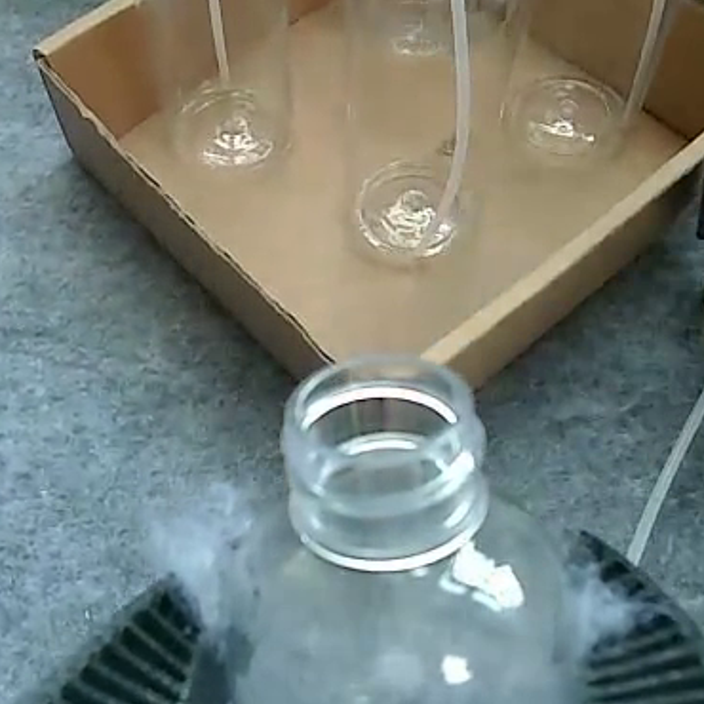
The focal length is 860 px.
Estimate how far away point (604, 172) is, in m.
0.265
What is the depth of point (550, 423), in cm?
23.3
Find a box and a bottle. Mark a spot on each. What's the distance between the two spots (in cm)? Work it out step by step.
Box: pixel (267, 246), depth ≈ 26.1 cm
Bottle: pixel (219, 61), depth ≈ 25.4 cm
Gap across the image ≈ 5.4 cm
Depth gap = 26.1 - 25.4 = 0.7 cm
Total distance = √(gap across the image² + depth gap²) = √(5.4² + 0.7²) = 5.4 cm
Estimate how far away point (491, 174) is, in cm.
26.8
